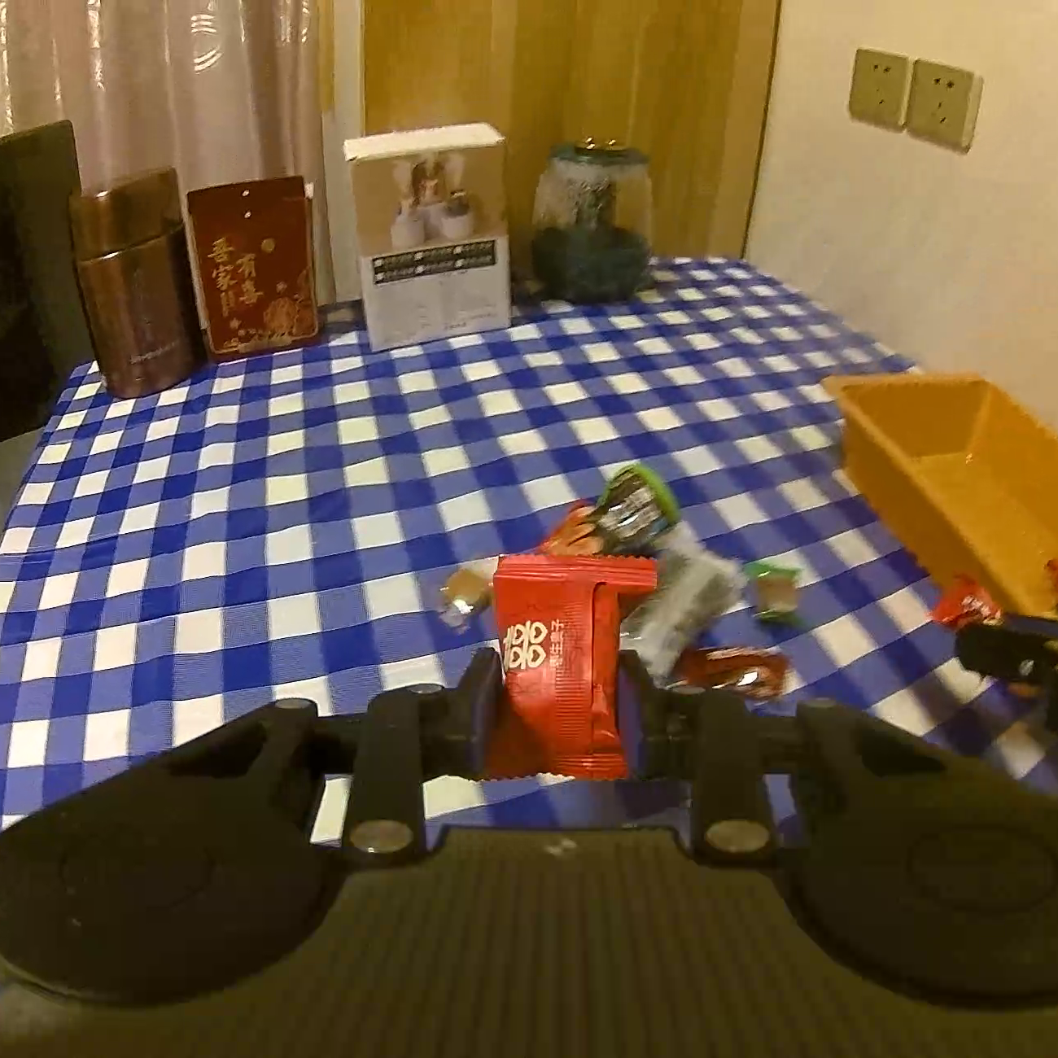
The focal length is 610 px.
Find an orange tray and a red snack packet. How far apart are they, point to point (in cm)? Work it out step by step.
Orange tray: at (971, 483), depth: about 41.3 cm
Red snack packet: at (559, 608), depth: about 15.0 cm
Offset across the image: about 34.1 cm
Depth offset = 41.3 - 15.0 = 26.3 cm
Distance = sqrt(offset across the image^2 + depth offset^2) = sqrt(34.1^2 + 26.3^2) = 43.1 cm
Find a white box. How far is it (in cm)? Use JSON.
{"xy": [428, 189], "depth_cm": 43.9}
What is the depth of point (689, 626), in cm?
28.0
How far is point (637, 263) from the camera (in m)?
0.592
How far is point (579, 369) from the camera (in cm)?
50.0
